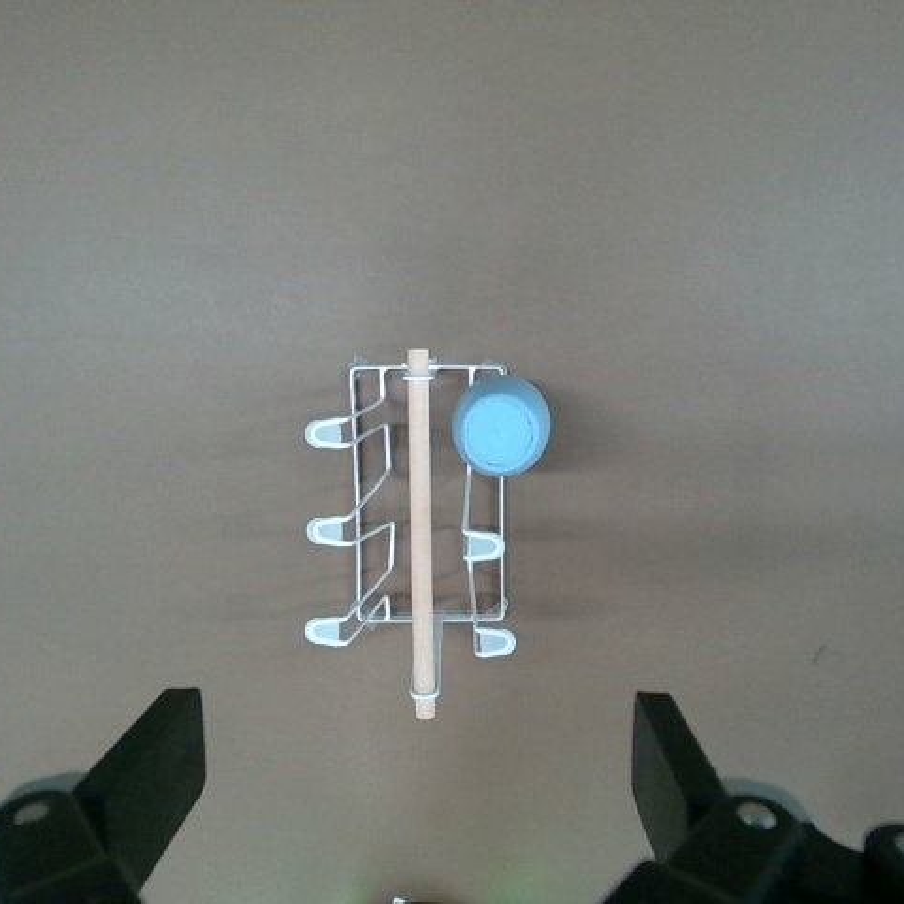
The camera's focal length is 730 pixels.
Prompt: How far to the side of the end effector does the cup lie in inches?
Response: It comes to 1.4 in right.

Prompt: on the wrist cam picture how far up or down is the cup from where the fingers aim
Give it in inches.
Response: Just 2.3 in up.

Prompt: Estimate how much forward motion is left before the fingertips come level with the cup. Give it in inches.
Response: I'd say 12.8 in.

